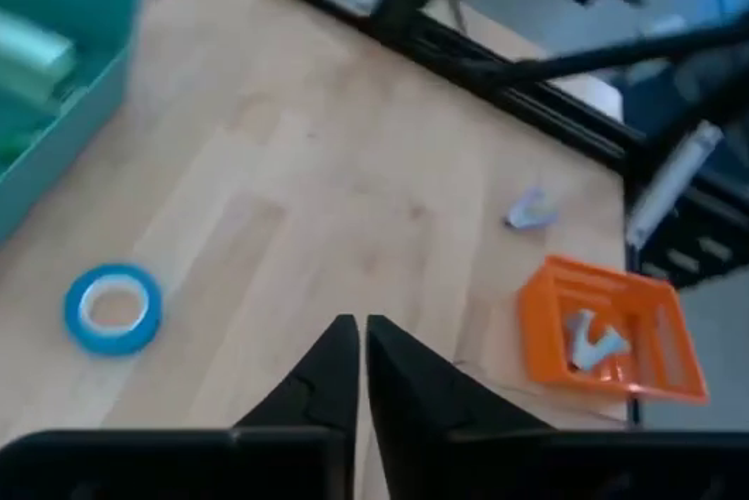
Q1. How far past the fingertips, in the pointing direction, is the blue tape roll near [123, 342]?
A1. 16.7 cm

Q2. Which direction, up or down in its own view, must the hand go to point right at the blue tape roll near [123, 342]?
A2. down

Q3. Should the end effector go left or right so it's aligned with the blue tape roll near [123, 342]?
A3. left

